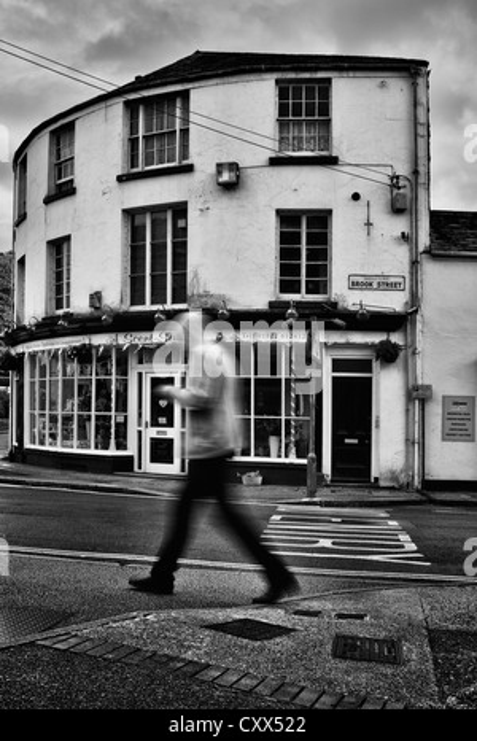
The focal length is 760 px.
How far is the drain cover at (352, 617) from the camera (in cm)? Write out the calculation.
Opposite edges: (334, 616), (367, 617)
Real size ≈ 23.2 cm
Apparent size = √((367 - 334)² + (617 - 616)²) = 33 px
Distance from the camera = focal length × real size / apparent size = 760 × 23.2 / 33 = 534.3 cm
